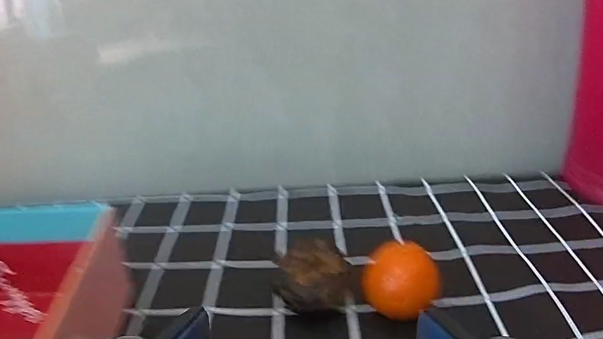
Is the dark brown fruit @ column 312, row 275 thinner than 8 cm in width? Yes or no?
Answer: yes
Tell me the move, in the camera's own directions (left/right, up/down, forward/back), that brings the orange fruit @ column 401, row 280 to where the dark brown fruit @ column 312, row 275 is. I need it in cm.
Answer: 4.4 cm to the left; 0.0 cm up; 1.4 cm forward
